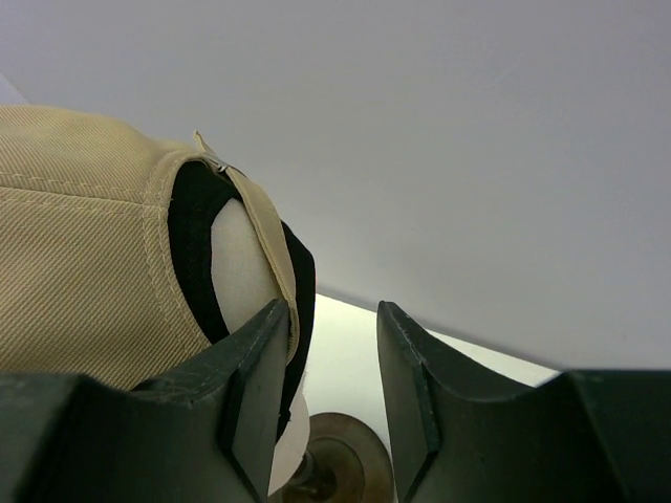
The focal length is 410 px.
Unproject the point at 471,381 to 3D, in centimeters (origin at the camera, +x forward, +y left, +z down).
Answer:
(7.3, -2.5, 2.3)

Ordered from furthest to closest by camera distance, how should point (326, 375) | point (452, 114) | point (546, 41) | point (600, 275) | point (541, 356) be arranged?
point (326, 375), point (541, 356), point (600, 275), point (452, 114), point (546, 41)

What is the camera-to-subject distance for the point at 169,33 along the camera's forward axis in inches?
14.65

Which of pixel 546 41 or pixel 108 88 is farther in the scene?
pixel 108 88

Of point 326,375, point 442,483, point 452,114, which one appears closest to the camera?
point 442,483

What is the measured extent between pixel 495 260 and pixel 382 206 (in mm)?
122

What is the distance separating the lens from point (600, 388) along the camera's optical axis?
33 mm

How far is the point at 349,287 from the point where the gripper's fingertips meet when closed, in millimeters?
454

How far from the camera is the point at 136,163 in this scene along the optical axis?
12.4 cm

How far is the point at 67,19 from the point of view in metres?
0.431

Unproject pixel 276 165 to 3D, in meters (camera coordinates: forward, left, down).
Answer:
(0.456, 0.063, -0.094)

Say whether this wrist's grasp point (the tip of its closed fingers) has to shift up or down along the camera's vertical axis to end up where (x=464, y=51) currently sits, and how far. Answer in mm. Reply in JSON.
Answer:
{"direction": "up", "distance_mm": 143}

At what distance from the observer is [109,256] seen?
0.110 meters

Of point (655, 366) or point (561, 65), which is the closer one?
point (561, 65)

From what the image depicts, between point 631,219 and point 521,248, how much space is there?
91 mm

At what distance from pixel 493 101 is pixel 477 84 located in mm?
16

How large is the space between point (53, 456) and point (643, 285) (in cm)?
40.5

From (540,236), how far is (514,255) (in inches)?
1.52

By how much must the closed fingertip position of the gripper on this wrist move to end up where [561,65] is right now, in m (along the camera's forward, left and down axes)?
(0.086, -0.134, -0.125)

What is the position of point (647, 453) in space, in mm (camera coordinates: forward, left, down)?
(29, -23, 15)

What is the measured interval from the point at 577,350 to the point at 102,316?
18.80 inches

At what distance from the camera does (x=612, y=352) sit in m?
0.417

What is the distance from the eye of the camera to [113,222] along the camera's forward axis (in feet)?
0.367

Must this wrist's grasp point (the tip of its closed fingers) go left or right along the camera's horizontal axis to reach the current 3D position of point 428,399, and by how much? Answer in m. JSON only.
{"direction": "right", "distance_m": 0.018}

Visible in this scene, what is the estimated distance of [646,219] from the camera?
28.5 centimetres

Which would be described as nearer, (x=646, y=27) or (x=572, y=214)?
(x=646, y=27)

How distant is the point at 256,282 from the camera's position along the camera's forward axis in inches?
5.37
